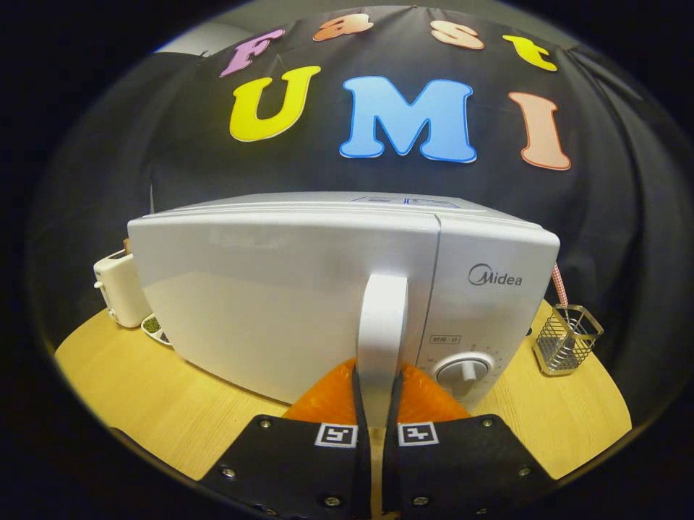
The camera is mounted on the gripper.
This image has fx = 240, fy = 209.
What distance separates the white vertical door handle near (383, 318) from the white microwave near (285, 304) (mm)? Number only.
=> 65
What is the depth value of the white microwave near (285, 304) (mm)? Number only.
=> 137
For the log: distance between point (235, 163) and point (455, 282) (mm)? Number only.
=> 747
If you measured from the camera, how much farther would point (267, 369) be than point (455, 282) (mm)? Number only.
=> 68
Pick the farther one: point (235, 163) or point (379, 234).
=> point (235, 163)
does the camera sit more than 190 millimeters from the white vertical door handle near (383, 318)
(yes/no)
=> no
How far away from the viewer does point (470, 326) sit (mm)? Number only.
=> 115
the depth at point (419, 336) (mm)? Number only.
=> 124
